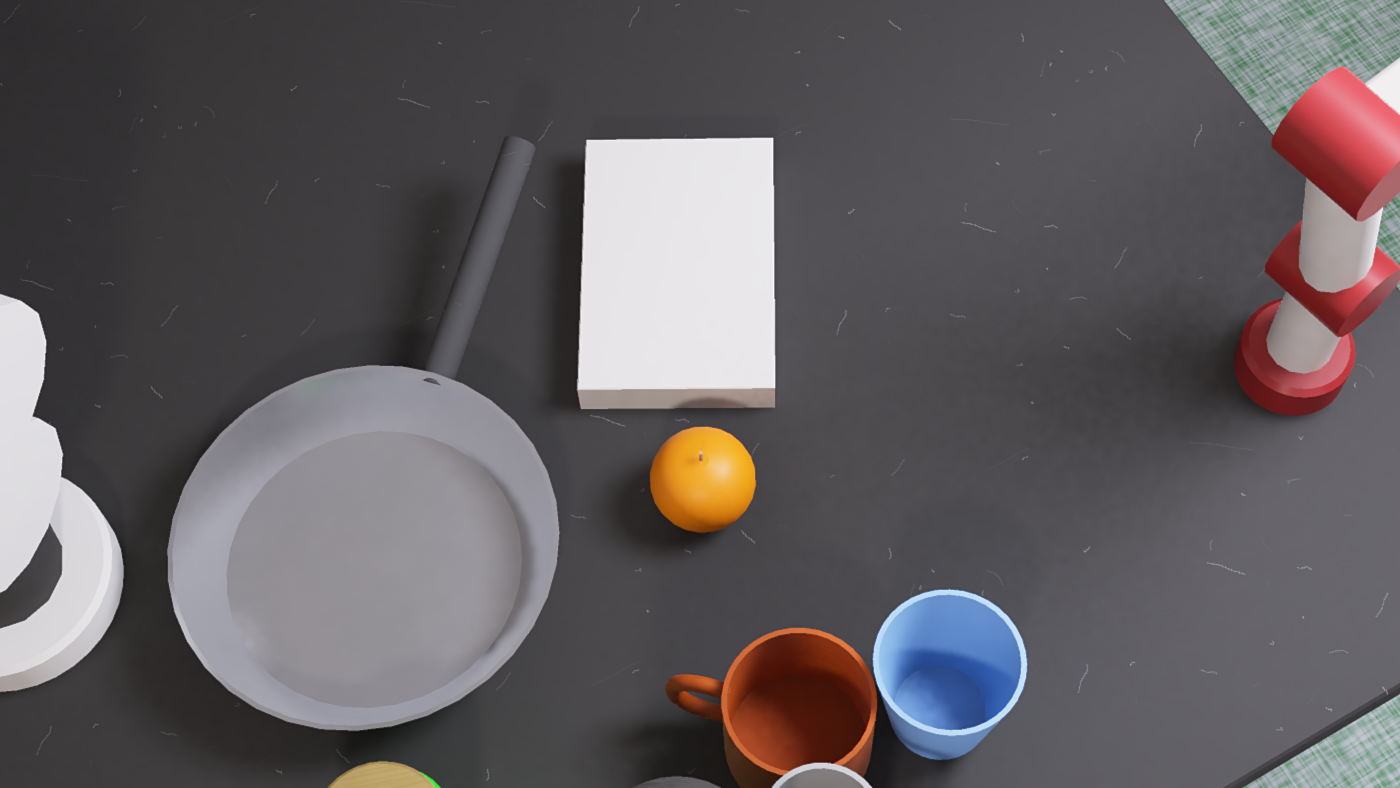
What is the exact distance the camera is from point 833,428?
1.43m

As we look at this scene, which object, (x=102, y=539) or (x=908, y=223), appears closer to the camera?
(x=102, y=539)

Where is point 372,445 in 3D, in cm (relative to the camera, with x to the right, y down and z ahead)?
(-21.1, 3.3, 143.3)

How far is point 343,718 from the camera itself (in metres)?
1.33

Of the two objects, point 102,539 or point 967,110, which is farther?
point 967,110

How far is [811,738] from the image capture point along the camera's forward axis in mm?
1339

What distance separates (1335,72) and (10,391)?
714mm

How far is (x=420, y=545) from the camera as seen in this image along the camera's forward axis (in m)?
1.40

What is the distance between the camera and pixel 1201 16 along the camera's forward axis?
2.32 m

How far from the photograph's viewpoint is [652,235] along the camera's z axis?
146.4cm

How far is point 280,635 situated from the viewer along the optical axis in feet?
4.52

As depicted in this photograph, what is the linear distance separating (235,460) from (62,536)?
115 mm

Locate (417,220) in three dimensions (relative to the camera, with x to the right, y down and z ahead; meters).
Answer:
(-0.192, -0.118, 1.509)

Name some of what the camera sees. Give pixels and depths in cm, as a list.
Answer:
- mug [788, 706]: 134.8 cm
- box [677, 274]: 145.0 cm

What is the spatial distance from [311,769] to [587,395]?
0.29 metres

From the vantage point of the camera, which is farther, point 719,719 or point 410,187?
point 410,187

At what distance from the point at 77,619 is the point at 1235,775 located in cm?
70.4

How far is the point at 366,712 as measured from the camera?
134.3cm
